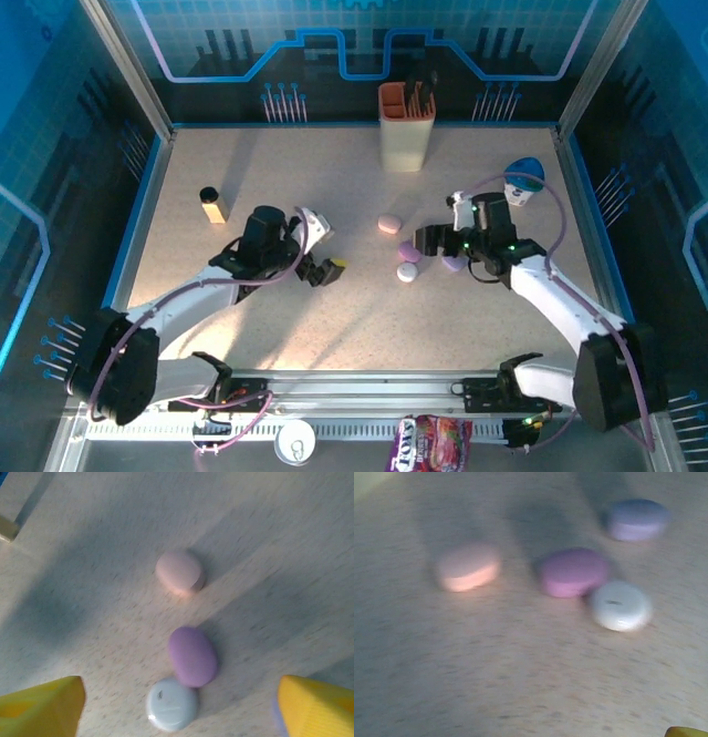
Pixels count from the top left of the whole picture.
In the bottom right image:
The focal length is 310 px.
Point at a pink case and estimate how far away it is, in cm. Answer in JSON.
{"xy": [468, 566], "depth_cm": 26.8}
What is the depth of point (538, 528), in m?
0.331
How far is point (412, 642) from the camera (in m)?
0.257
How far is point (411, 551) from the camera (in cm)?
31.1
